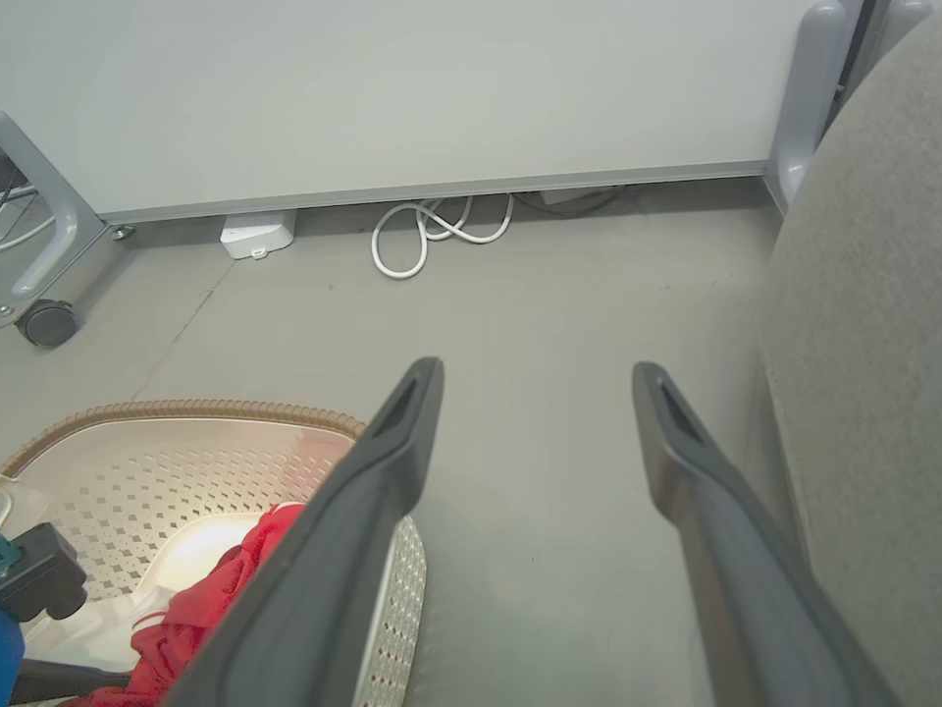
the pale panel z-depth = 51.7 cm
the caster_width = 6.7 cm
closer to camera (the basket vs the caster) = The basket
